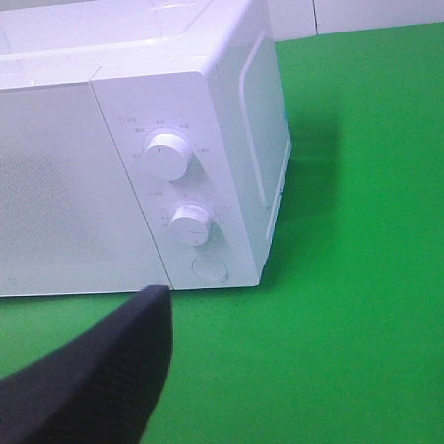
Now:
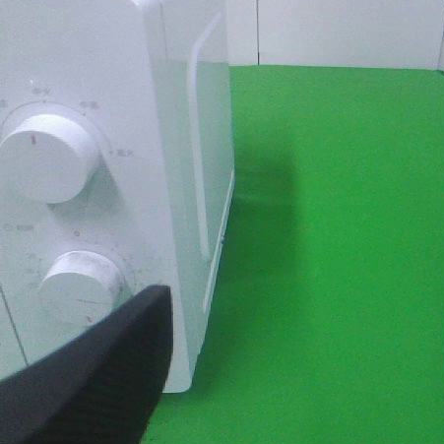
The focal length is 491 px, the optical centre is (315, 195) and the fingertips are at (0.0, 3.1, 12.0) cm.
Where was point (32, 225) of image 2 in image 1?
[162, 192]
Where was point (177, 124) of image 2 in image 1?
[232, 129]
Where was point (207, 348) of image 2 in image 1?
[270, 262]
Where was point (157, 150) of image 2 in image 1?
[220, 148]
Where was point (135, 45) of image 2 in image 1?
[203, 94]
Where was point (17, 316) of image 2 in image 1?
[159, 242]
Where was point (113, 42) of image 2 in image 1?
[193, 93]
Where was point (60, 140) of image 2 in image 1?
[172, 148]
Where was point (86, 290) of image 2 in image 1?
[193, 226]
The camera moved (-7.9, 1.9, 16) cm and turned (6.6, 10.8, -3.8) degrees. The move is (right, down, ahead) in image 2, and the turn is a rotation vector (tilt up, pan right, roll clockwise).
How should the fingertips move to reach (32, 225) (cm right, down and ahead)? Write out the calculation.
Same point in image 1: (162, 192)
Lens distortion: small, but there's too little parallax to triangulate reliably
Depth by eye: about 24.6 cm
Right of the camera: about -14.0 cm
Down from the camera: about 1.5 cm
From the fingertips = (right, down, depth) - fingertips = (-14.0, 1.5, 24.6) - (0.0, 3.1, 12.0) = (-14.0, -1.6, 12.6) cm
Between the fingers? no
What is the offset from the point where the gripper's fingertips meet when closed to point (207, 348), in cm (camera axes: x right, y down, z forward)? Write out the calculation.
Same point in image 1: (270, 262)
Lens distortion: small
With the camera's turn undone = (270, 262) rotated by (-6.6, -10.8, 3.8) degrees = (165, 318)
Disparity in x = 165 - 207 = -42 px
Pixels from centre = 165 - 315 = -150 px
Depth = (focal length * move right - pixels from centre * move ahead) / disparity = (491 * (-7.9) - (-150) * 16) / (-42) = (-3878.9 - (-2400)) / (-42) = -1478.9 / (-42) = 35.2 cm
Right of the camera = (x - centre x) * depth / focal length = (207 - 315) * 35.2 / 491 = -7.7 cm
Down from the camera = (y - centre y) * depth / focal length = (348 - 195) * 35.2 / 491 = 11.0 cm
From the fingertips = (right, down, depth) - fingertips = (-7.7, 11.0, 35.2) - (0.0, 3.1, 12.0) = (-7.7, 7.9, 23.2) cm
Between the fingers? no
